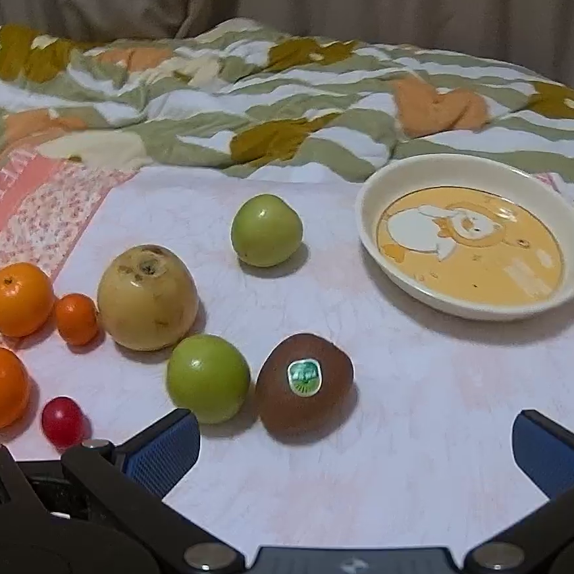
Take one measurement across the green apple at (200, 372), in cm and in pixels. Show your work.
Actual span ≈ 5.1 cm
Edge pixels: (172, 351), (243, 404)
Span in pixels = √((243 - 172)² + (404 - 351)²) = 89 px
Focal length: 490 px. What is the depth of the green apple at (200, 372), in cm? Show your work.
Depth = focal length · actual span / span in pixels = 490 · 5.1 / 89 = 28.1 cm
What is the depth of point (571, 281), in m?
0.361
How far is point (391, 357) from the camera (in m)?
0.333
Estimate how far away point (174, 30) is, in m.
1.291
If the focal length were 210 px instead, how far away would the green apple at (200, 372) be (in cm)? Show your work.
Depth = focal length · actual span / span in pixels = 210 · 5.1 / 89 = 12.0 cm
